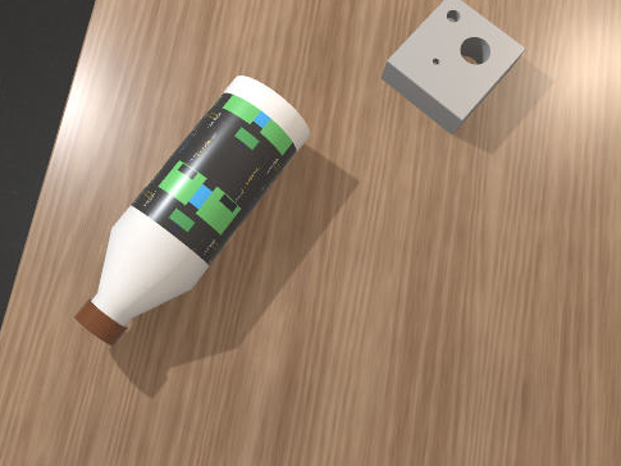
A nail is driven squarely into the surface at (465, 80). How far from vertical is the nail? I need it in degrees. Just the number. 0
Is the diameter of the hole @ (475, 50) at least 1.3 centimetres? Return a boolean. True
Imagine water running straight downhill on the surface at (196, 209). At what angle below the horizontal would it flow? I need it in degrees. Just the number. 19
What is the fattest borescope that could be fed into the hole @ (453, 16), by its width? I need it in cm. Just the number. 1.0
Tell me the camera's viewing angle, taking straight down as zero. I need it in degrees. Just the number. 12
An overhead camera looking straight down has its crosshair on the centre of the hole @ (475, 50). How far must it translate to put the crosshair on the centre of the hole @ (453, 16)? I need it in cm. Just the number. 2.9
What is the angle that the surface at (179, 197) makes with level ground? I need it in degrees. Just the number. 3
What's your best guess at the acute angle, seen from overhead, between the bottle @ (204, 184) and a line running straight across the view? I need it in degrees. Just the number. 54
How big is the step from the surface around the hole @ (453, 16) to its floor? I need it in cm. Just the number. 1.1
